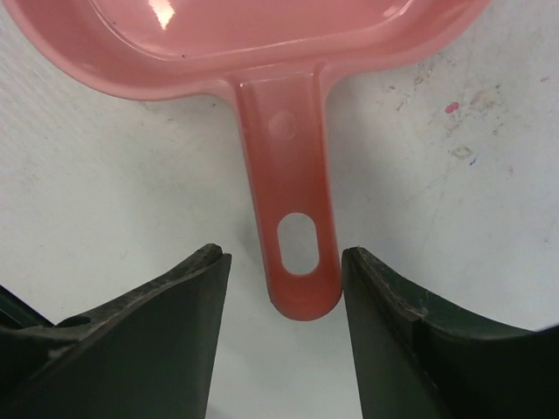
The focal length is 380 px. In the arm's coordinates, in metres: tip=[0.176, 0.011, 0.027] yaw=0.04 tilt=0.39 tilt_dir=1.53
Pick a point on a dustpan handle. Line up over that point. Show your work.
Dustpan handle: at (279, 102)
Going straight down, the gripper lands at: (283, 255)
Error right in the picture ≈ -0.002 m
Error up in the picture ≈ 0.061 m
Picture right, in the arm's axes = (cos(yaw), sin(yaw)) = (cos(0.04), sin(0.04)) = (0.999, 0.040)
Picture up, in the arm's axes = (-sin(yaw), cos(yaw)) = (-0.040, 0.999)
Move = error right × picture right + error up × picture up = -0.002 × (0.999, 0.040) + 0.061 × (-0.040, 0.999) = (-0.004, 0.061) m
Target = tip + move = (0.176, 0.011) + (-0.004, 0.061) = (0.172, 0.072) m
Length of the move = √((-0.004)² + 0.061²) = 0.061 m
Lined up before the move (within 0.02 m)? 0.061 ≥ 0.02, so no
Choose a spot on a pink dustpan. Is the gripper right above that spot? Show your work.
Pink dustpan: at (261, 52)
Going straight down, the gripper lands at: (283, 255)
Error right in the picture ≈ -0.007 m
Error up in the picture ≈ 0.073 m
Picture right, in the arm's axes = (cos(yaw), sin(yaw)) = (cos(0.04), sin(0.04)) = (0.999, 0.040)
Picture up, in the arm's axes = (-sin(yaw), cos(yaw)) = (-0.040, 0.999)
Move = error right × picture right + error up × picture up = -0.007 × (0.999, 0.040) + 0.073 × (-0.040, 0.999) = (-0.010, 0.073) m
Target = tip + move = (0.176, 0.011) + (-0.010, 0.073) = (0.166, 0.084) m
Length of the move = √((-0.010)² + 0.073²) = 0.074 m
Lined up (within 0.02 m)? 0.074 ≥ 0.02, so no
